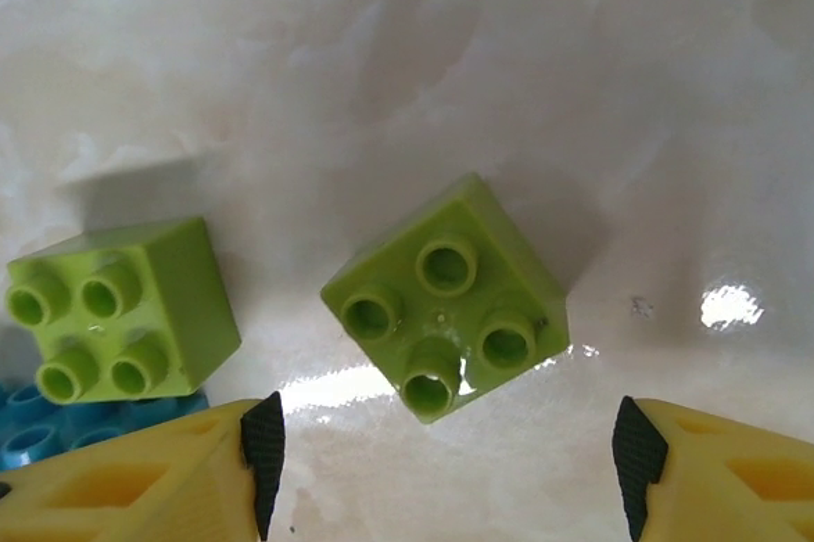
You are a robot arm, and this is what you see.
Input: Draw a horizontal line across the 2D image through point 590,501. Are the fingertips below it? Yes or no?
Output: no
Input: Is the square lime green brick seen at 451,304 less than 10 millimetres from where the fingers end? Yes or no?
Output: no
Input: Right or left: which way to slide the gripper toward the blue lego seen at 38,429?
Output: left
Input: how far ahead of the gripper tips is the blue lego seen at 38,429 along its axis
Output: 1.5 centimetres
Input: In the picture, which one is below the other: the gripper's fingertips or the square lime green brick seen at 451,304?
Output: the gripper's fingertips
